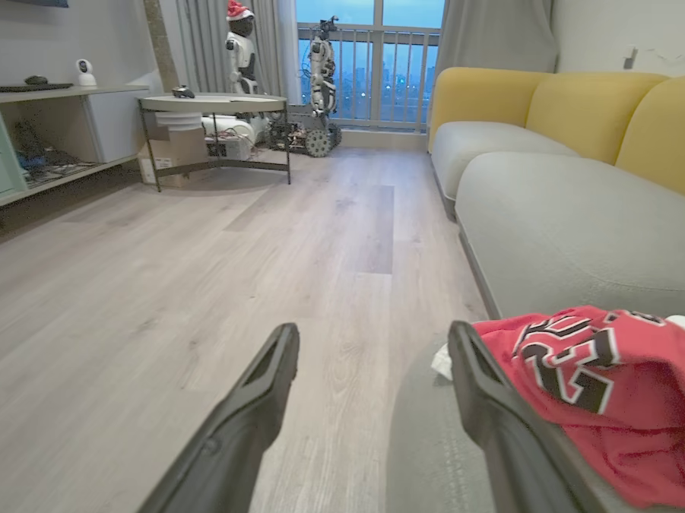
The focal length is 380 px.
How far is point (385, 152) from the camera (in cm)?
330.7
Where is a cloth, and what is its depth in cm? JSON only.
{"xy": [656, 394], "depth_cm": 25.8}
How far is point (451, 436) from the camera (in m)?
0.334
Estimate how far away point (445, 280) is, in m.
1.297
